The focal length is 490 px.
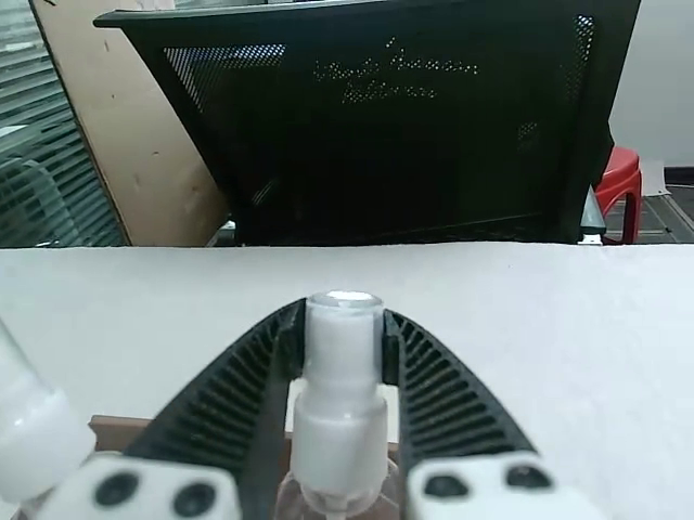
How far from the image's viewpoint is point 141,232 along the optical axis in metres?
1.421

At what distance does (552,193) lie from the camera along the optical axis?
60.9cm

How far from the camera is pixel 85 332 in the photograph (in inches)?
13.30

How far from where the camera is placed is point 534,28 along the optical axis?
0.461 m

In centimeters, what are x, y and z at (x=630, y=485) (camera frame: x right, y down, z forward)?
(12.0, 10.1, 21.8)

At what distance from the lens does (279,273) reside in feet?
1.248

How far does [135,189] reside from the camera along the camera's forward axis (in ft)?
4.565

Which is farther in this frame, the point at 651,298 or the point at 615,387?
the point at 651,298

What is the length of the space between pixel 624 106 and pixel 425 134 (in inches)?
69.36

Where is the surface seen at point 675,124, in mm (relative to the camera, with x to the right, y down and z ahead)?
(1246, -540, 1939)

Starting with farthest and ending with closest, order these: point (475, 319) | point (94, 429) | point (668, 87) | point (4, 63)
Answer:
point (668, 87) → point (4, 63) → point (475, 319) → point (94, 429)

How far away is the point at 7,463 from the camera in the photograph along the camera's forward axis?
126 mm

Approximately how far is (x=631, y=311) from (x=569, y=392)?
90 mm

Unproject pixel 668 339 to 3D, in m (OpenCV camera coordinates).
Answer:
(0.185, 0.048, 0.295)

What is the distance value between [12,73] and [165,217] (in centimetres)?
55.1

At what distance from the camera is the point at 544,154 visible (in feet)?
1.878

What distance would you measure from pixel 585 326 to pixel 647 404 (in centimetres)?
6.4

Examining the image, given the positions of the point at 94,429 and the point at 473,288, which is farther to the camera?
the point at 473,288

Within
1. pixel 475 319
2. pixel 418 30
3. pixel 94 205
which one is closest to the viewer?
pixel 475 319

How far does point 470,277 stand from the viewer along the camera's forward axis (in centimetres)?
36.1

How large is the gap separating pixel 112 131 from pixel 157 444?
1.387m

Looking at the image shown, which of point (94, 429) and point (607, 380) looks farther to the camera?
point (607, 380)

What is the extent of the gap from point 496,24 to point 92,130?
1096 millimetres
